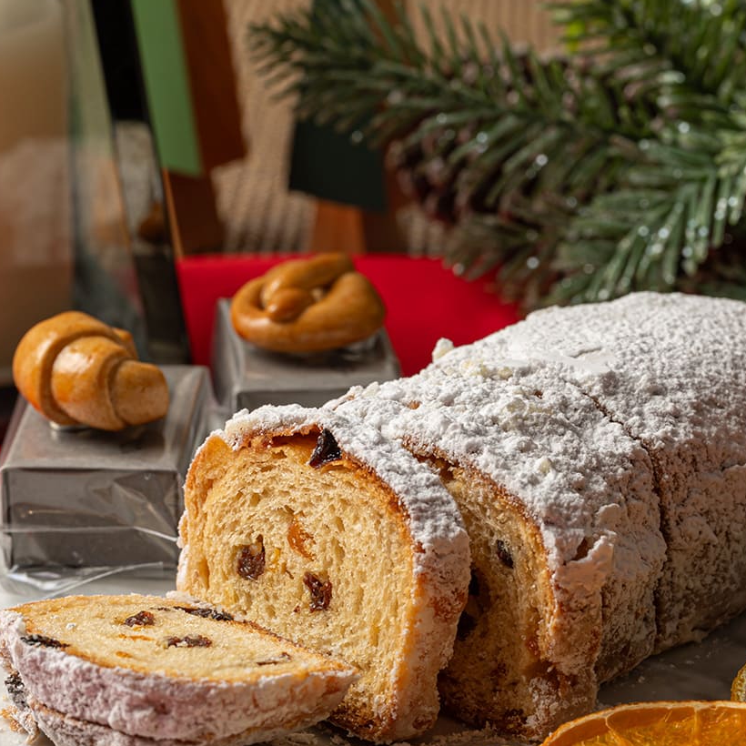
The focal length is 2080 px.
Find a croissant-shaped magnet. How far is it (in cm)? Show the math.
Pixel: (87, 373)
Endpoints: (16, 346), (168, 407)
Apparent span = sqrt((168 - 16)**2 + (407 - 346)**2) = 164 px
Real span ~ 4.4 cm
Distance = focal length * real span / apparent span = 2080 * 4.4 / 164 = 55.8 cm
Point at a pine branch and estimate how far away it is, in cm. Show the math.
Pixel: (457, 97)
Endpoints: (250, 41), (637, 145)
Apparent span = sqrt((637 - 250)**2 + (145 - 41)**2) = 401 px
Real span ~ 13.0 cm
Distance = focal length * real span / apparent span = 2080 * 13.0 / 401 = 67.4 cm
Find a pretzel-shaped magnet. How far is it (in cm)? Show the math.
Pixel: (307, 306)
Endpoints: (231, 313), (380, 299)
Apparent span = sqrt((380 - 231)**2 + (313 - 299)**2) = 150 px
Real span ~ 4.4 cm
Distance = focal length * real span / apparent span = 2080 * 4.4 / 150 = 61.0 cm
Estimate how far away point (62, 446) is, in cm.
56.1
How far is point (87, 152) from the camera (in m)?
0.644
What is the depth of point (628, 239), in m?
0.632
